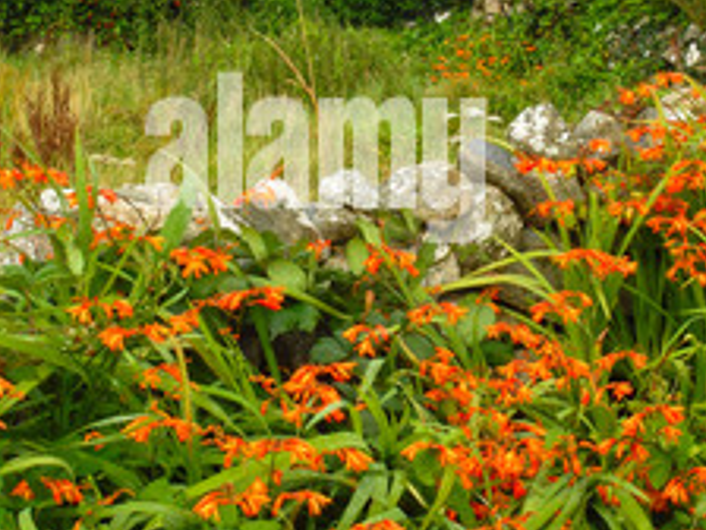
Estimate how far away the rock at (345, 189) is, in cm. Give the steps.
Opposite edges: (318, 189), (378, 189)
Real size ≈ 18.3 cm
Size in pixels = 378 − 318 = 60 px
Focal length ≈ 1370 px
Distance = focal length × real size ÷ size in pixels = 1370 × 18.3 ÷ 60 = 417.9 cm
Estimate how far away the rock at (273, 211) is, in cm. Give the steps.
Opposite edges: (224, 221), (310, 221)
Real size ≈ 24.8 cm
Size in pixels = 310 − 224 = 86 px
Distance = focal length × real size ÷ size in pixels = 1370 × 24.8 ÷ 86 = 395.1 cm
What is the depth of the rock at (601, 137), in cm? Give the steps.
Opposite edges: (571, 134), (624, 134)
Real size ≈ 18.3 cm
Size in pixels = 624 − 571 = 53 px
Distance = focal length × real size ÷ size in pixels = 1370 × 18.3 ÷ 53 = 473.0 cm
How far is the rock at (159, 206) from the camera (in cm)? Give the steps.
Opposite edges: (97, 202), (207, 211)
Real size ≈ 32.9 cm
Size in pixels = √((207 − 97)² + (211 − 202)²) = 110 px
Distance = focal length × real size ÷ size in pixels = 1370 × 32.9 ÷ 110 = 409.8 cm
